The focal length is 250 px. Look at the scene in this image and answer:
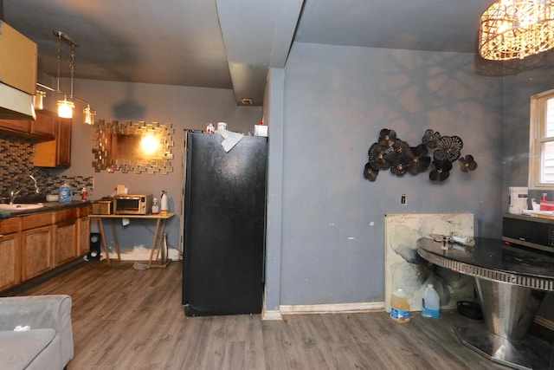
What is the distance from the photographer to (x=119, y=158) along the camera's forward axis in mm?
4000

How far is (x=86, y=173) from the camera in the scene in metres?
3.95

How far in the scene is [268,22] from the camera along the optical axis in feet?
6.07

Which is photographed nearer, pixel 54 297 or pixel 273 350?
pixel 54 297

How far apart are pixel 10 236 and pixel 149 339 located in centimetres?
193

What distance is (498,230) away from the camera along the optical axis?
276 cm

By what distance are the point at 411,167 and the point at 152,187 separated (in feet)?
12.2

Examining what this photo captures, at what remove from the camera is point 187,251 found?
2393mm

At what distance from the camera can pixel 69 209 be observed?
11.2 feet

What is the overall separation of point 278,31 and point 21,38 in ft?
5.02

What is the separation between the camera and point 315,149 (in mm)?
2574

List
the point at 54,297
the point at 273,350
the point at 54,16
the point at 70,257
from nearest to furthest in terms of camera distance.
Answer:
the point at 54,297 < the point at 273,350 < the point at 54,16 < the point at 70,257

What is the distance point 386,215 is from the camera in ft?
8.61

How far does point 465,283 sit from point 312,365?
6.50 feet

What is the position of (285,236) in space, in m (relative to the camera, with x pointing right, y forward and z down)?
(0.08, 2.54, 0.53)

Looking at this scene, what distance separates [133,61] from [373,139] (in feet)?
10.3

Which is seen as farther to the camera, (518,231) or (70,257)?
(70,257)

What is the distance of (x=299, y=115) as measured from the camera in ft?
8.38

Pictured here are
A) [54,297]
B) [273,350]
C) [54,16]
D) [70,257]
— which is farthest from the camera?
[70,257]

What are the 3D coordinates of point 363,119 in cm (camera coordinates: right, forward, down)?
(91, 263, -69)

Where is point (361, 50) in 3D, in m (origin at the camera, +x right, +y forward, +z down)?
(0.88, 2.62, -1.41)

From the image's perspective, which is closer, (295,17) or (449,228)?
(295,17)

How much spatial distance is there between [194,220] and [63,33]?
7.93 feet
